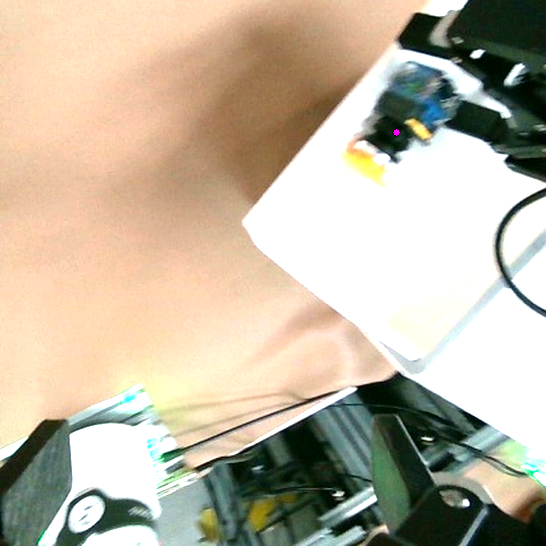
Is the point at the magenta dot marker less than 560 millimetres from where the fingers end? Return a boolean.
true
